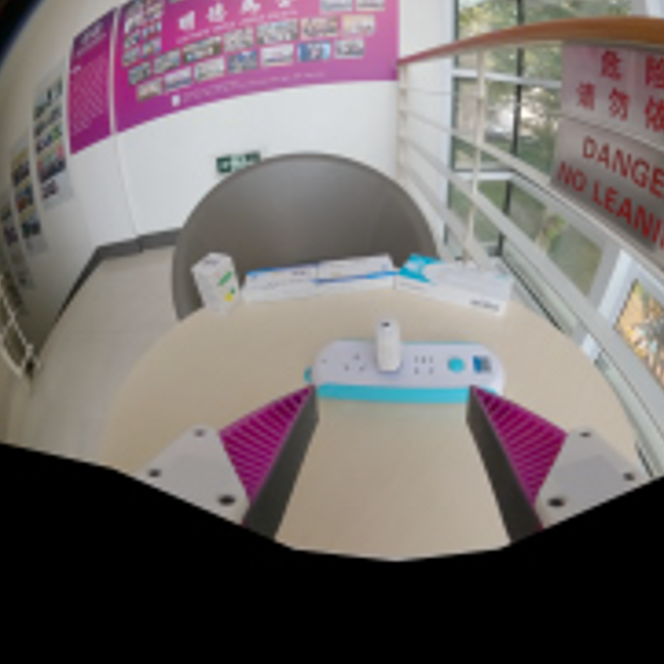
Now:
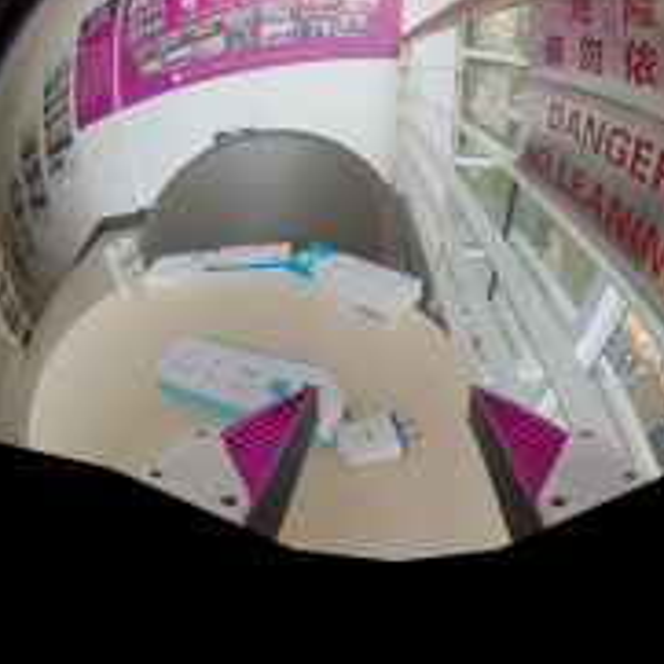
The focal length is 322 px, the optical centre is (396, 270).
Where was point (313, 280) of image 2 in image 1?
[431, 283]
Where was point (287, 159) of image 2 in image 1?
[319, 181]
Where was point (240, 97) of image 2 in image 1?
[242, 120]
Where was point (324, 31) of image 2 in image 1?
[324, 53]
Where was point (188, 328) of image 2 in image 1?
[319, 335]
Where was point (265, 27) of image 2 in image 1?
[266, 49]
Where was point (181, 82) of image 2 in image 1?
[181, 105]
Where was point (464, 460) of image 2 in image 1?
[581, 392]
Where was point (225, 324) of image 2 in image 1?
[359, 327]
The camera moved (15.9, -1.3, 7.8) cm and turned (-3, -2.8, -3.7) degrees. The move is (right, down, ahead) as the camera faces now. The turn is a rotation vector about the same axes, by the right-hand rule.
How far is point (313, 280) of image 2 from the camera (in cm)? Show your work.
In image 1: (431, 283)
Lens distortion: small
Without the rotation = (431, 283) rotated by (3, 2.8, 3.7) degrees = (447, 269)
Shift in x = 447 − 313 = 134 px
Pixels from centre = 447 − 396 = 51 px
Depth = (focal length × move right − pixels from centre × move ahead) / shift = (322 × 15.9 − 51 × 7.8) / 134 = (5119.8 − 397.8) / 134 = 4722 / 134 = 35.2 cm
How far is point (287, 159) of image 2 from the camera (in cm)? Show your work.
In image 1: (319, 181)
Lens distortion: too large to triangulate
Depth by eye ≈ 93.7 cm
